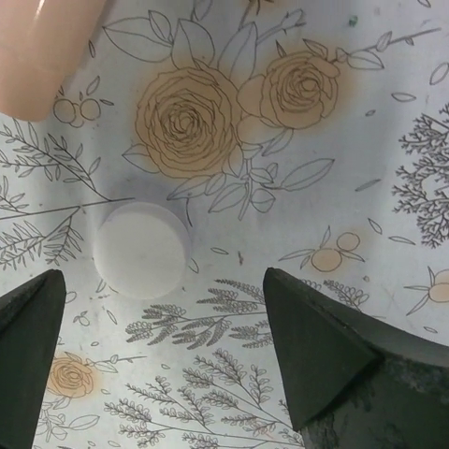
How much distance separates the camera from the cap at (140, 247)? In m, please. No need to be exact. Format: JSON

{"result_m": 0.16}

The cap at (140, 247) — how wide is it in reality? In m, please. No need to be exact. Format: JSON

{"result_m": 0.04}

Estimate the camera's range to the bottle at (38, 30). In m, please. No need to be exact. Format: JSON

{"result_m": 0.12}

